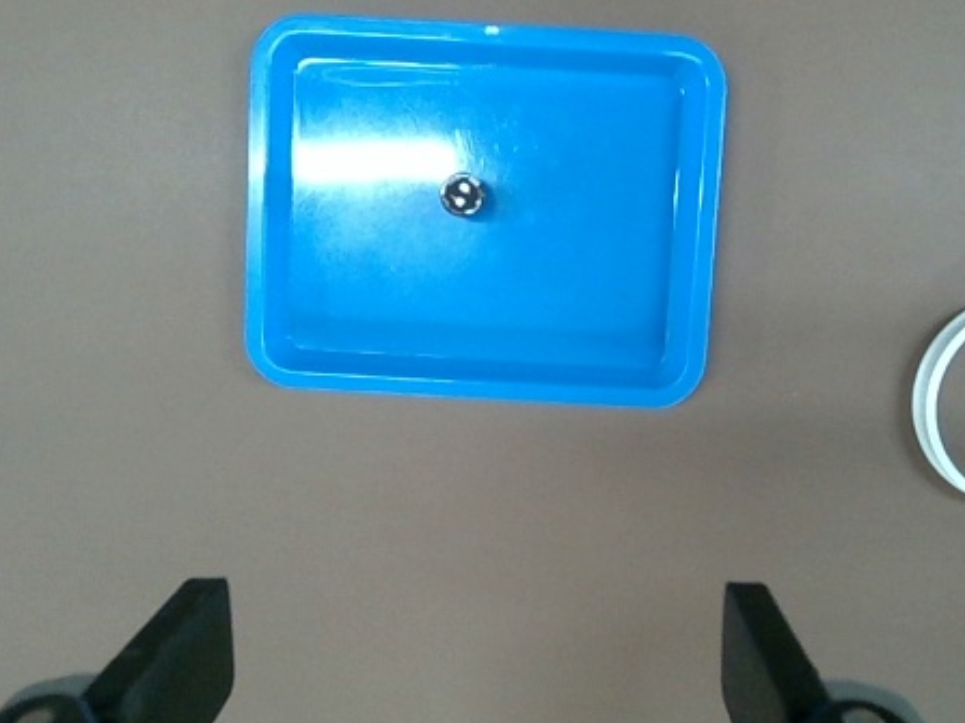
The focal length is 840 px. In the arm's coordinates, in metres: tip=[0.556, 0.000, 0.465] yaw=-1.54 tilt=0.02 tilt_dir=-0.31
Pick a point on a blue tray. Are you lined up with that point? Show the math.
Blue tray: at (482, 197)
Going straight down, the gripper lands at: (512, 354)
Offset right in the picture ~ -0.018 m
Offset up in the picture ~ 0.114 m
Picture right, in the arm's axes = (cos(yaw), sin(yaw)) = (cos(-1.54), sin(-1.54)) = (0.031, -1.000)
Picture up, in the arm's axes = (-sin(yaw), cos(yaw)) = (1.000, 0.031)
Move = offset right * picture right + offset up * picture up = -0.018 * (0.031, -1.000) + 0.114 * (1.000, 0.031) = (0.113, 0.022) m
Goal = tip + move = (0.556, 0.000) + (0.113, 0.022) = (0.669, 0.022) m
Distance to move = sqrt(0.113**2 + 0.022**2) = 0.115 m
Lined up (within 0.02 m)? 0.115 >= 0.02, so no
